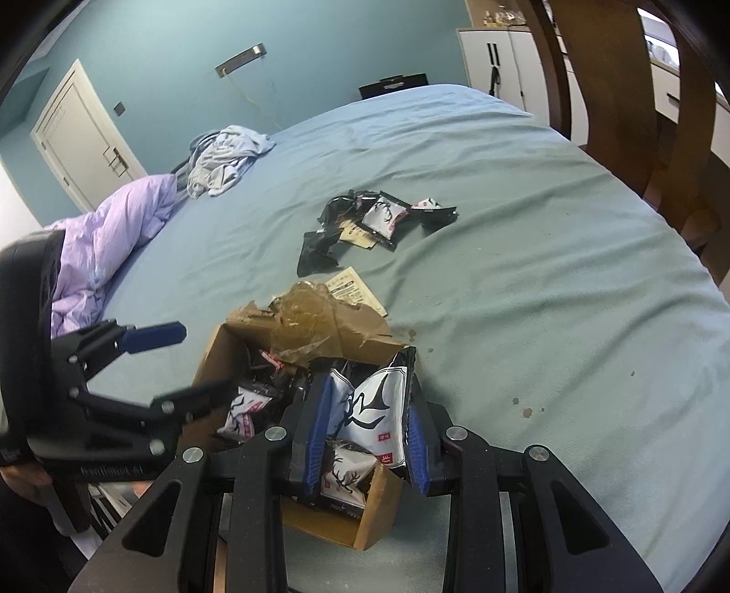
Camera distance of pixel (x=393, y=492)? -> 149 mm
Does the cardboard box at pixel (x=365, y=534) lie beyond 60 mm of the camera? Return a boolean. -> True
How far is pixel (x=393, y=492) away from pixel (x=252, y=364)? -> 159 mm
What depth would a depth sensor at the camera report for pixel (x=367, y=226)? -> 321 mm
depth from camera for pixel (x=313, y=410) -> 94 mm
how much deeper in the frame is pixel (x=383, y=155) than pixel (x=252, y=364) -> 231 mm
